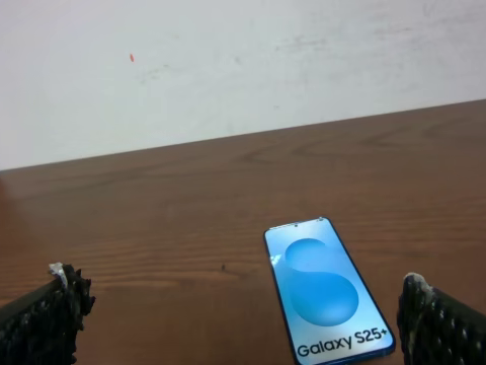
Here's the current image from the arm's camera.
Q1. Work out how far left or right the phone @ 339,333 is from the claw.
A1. Right by 0.072 meters

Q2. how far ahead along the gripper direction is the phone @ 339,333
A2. Around 0.104 meters

